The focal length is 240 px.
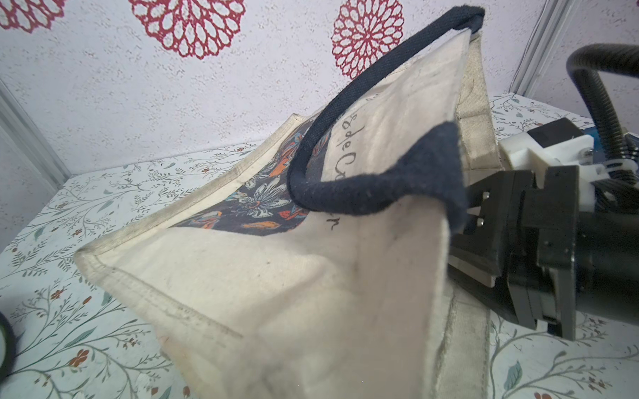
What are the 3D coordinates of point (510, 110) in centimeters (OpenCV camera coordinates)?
(44.2, -19.6, 58.5)

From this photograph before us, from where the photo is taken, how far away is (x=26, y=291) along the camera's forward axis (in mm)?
271

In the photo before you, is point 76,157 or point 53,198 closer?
point 53,198

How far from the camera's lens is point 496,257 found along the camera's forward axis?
0.136 meters

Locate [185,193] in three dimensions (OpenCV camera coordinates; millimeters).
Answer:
(-244, -11, 412)

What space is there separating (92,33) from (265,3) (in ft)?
1.014

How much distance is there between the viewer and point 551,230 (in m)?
0.129

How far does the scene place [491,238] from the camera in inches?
5.66

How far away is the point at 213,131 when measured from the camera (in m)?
0.540

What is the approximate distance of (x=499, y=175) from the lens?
17.6 cm

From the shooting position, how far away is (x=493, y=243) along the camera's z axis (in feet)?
0.462

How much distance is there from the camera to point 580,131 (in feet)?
0.606

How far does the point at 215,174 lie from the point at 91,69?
0.290 m

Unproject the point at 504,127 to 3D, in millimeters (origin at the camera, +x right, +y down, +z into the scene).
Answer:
(385, -143, 527)

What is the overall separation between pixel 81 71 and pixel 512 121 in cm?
87.2

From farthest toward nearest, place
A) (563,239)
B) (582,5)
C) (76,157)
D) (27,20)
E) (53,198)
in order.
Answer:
(582,5) → (76,157) → (53,198) → (27,20) → (563,239)

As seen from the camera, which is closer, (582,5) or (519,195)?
(519,195)

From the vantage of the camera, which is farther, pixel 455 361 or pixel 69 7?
pixel 69 7

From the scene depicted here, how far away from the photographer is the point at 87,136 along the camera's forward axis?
0.466 meters

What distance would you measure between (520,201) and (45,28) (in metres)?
0.673

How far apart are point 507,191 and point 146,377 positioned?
32.5 centimetres

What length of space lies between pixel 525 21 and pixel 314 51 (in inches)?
20.74

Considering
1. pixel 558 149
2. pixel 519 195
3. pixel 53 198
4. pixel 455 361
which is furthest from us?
pixel 53 198
